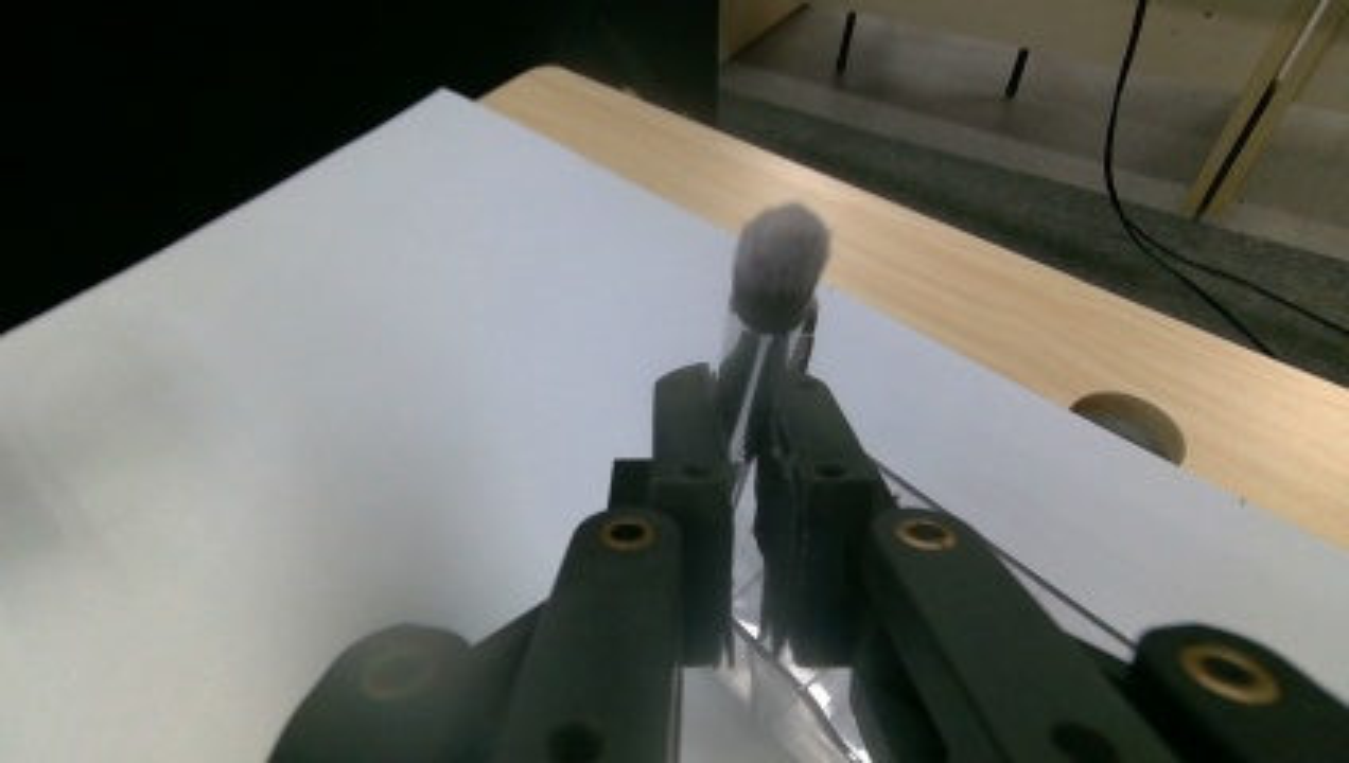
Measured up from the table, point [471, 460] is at 0.0 cm.
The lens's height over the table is 27.1 cm.
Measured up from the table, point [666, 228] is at 1.6 cm.
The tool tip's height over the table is 18.2 cm.
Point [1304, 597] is 1.5 cm above the table.
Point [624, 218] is 1.6 cm above the table.
